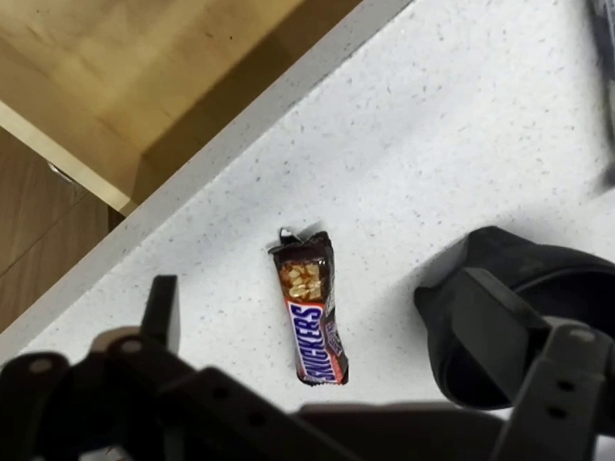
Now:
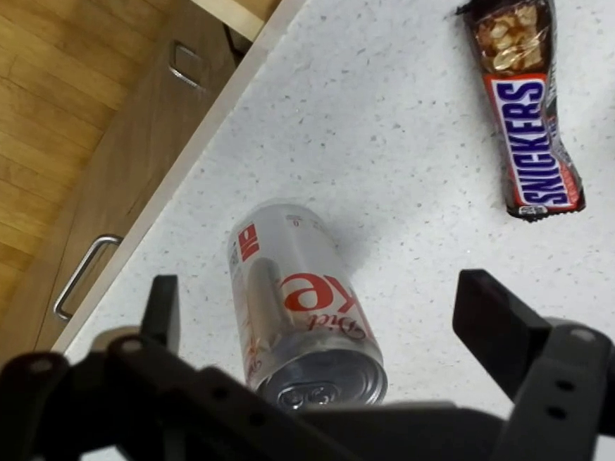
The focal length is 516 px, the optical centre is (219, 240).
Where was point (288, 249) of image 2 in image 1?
hidden
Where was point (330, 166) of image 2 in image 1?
hidden
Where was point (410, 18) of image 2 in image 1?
[235, 248]
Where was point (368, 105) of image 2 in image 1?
[199, 297]
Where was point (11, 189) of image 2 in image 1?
out of view
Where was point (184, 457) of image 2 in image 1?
on the gripper
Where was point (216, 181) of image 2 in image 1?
[68, 339]
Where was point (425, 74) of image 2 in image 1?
[244, 282]
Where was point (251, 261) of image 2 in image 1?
hidden
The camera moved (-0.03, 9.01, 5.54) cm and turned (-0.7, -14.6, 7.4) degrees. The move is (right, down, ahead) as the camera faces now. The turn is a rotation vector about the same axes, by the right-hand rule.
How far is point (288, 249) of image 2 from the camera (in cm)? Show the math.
In image 1: hidden, so can't triangulate
Estimated depth ≈ 23.9 cm
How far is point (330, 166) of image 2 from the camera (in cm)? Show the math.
In image 1: hidden, so can't triangulate
Estimated depth ≈ 26.0 cm
